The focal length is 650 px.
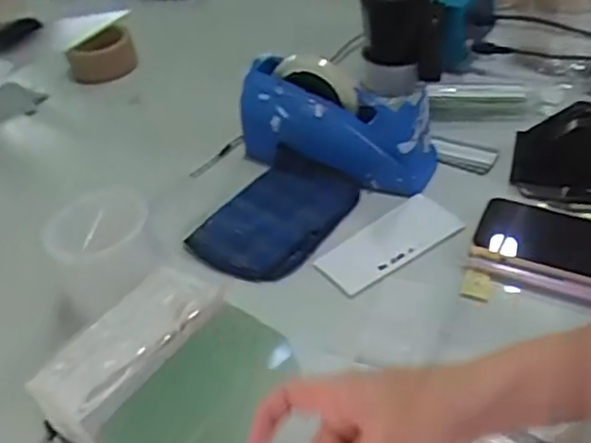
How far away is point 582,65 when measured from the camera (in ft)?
2.775

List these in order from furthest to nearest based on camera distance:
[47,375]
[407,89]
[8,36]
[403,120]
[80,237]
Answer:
[8,36] → [407,89] → [403,120] → [80,237] → [47,375]

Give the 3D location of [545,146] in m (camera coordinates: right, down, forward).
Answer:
(0.258, -0.078, 0.658)

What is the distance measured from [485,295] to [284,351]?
7.54 inches

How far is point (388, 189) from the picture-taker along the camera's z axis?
2.279 feet

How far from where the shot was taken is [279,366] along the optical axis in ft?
1.623

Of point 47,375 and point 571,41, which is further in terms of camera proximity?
point 571,41

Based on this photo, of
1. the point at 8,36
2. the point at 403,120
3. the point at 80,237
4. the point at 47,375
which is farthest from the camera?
the point at 8,36

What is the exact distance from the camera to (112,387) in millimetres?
462

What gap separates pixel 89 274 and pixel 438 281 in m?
0.309

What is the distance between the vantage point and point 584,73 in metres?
0.836

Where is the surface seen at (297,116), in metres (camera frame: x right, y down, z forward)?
(0.002, -0.109, 0.673)

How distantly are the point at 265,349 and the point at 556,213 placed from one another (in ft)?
1.034

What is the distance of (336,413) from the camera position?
0.389 metres

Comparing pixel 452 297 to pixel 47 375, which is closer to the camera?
pixel 47 375

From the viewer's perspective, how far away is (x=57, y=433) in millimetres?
498

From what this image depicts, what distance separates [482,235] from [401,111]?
0.148m

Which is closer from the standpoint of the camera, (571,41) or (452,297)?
(452,297)

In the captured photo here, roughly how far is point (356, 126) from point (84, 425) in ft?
1.237

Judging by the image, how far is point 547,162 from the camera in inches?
26.14

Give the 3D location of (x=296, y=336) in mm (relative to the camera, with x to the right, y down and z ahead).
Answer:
(1, 101, 572)

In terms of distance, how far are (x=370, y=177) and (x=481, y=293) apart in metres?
0.187

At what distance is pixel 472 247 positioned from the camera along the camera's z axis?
0.599 metres
